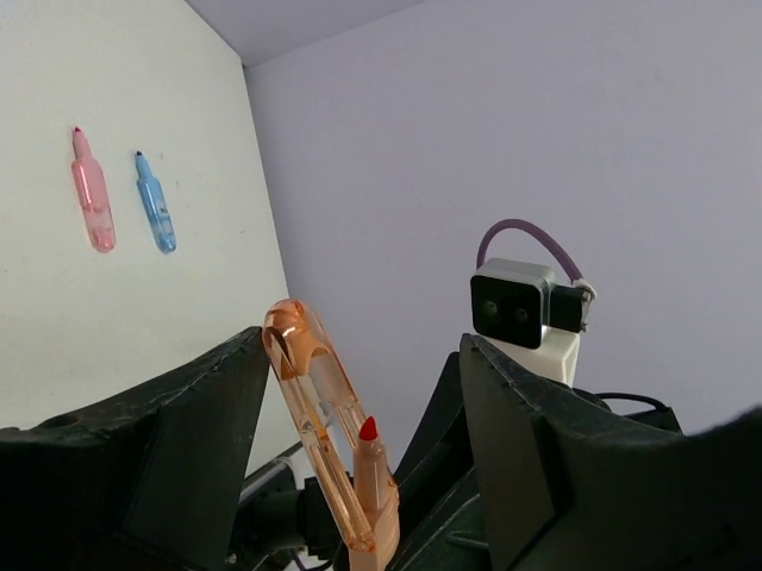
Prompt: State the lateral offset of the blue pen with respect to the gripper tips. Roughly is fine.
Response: 247mm left.

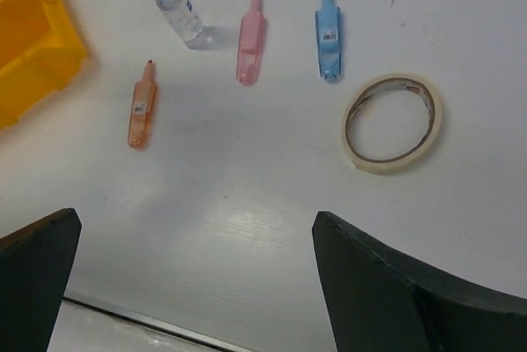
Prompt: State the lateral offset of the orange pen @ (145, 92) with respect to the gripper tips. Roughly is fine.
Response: 72mm left.

